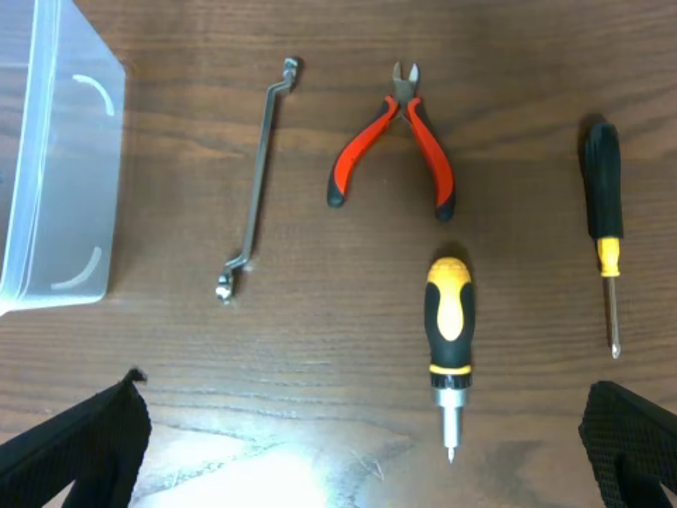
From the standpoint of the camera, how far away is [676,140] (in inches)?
11.62

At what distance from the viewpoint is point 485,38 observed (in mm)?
311

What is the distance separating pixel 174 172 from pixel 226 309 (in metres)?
0.098

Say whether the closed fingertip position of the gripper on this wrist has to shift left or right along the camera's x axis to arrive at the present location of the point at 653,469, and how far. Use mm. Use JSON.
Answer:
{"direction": "right", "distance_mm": 46}

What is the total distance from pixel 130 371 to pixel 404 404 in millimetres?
171

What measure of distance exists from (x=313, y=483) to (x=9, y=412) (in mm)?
193

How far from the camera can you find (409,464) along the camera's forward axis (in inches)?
10.84

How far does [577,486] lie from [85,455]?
28.8 cm

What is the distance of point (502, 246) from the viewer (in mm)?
291

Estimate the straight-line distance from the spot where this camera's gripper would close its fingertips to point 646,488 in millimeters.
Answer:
52

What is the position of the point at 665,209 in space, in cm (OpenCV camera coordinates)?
(21.5, -2.9, 28.9)

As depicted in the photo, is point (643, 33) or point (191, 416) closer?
point (191, 416)

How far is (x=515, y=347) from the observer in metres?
0.282

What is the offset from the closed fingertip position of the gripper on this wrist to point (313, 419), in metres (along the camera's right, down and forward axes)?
(-0.019, 0.067, 0.187)

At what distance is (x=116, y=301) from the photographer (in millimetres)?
297

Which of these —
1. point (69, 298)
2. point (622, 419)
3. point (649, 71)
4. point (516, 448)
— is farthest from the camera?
point (649, 71)

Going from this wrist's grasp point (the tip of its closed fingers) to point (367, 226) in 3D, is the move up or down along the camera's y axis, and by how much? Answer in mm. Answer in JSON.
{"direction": "up", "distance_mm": 52}

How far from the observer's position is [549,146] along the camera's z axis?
0.299 metres

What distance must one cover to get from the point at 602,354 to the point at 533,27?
0.226 meters

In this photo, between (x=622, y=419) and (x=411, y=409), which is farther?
(x=411, y=409)

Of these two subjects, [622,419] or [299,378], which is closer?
[622,419]

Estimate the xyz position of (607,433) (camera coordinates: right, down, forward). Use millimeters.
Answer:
(51, 34, 84)

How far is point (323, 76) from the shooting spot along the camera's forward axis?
313 millimetres

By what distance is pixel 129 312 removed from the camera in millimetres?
296

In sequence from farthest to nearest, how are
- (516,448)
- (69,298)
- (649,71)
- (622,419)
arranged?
1. (649,71)
2. (516,448)
3. (69,298)
4. (622,419)

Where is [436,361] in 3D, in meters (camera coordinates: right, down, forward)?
(0.057, 0.062, 0.261)

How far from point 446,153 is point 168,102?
0.191 meters
